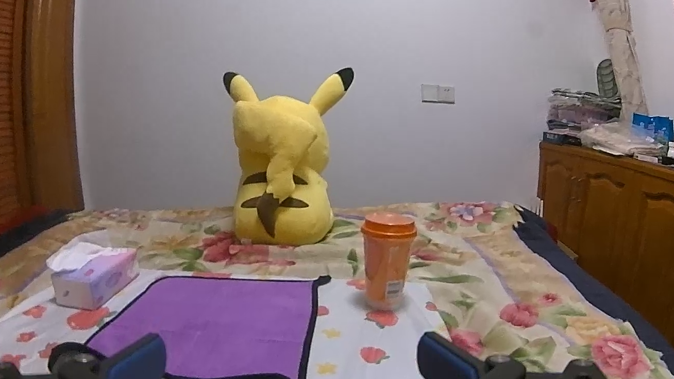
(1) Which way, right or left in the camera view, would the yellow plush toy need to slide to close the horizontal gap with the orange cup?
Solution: Right
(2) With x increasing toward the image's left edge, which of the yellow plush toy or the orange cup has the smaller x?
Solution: The orange cup
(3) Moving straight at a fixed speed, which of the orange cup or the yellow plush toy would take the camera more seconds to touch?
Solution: The yellow plush toy
